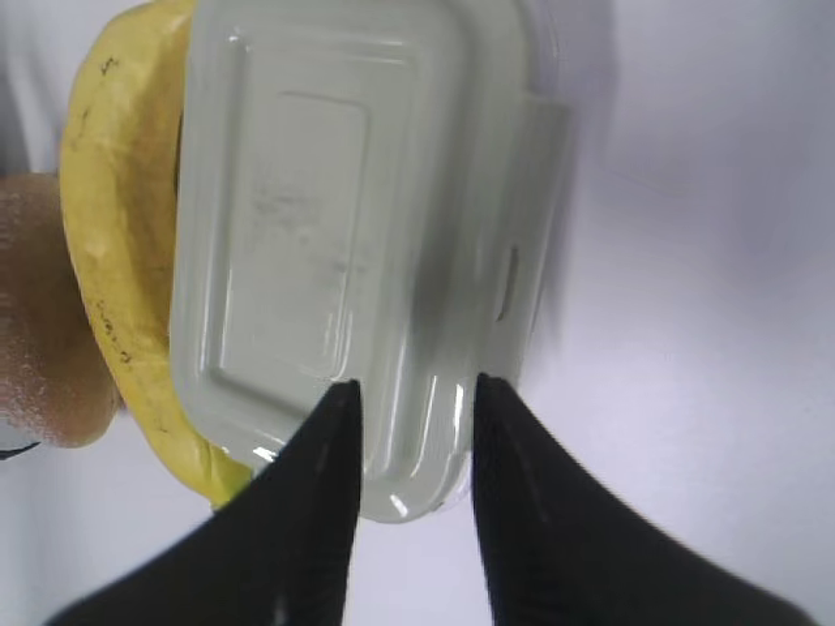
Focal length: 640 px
side shift to align with the lunch box at (352, 235) (inches; positive means left):
0.6
the lunch box at (352, 235) vertical offset from gripper line, end-effector frame (inches; count down as positive):
-0.8
fingertips to the lunch box at (352, 235) along approach axis (inches):
1.9
